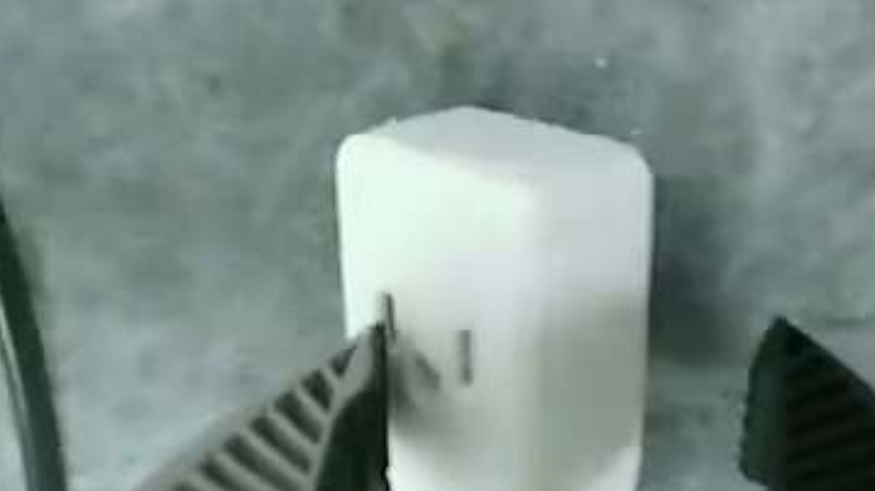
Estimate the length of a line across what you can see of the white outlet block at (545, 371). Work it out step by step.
Real size ~ 2.8 cm
Endpoints: (392, 371), (646, 371)
Size in the image = 646 - 392 = 254 px
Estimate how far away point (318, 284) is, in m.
0.136
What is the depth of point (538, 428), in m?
0.108
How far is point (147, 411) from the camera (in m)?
0.144
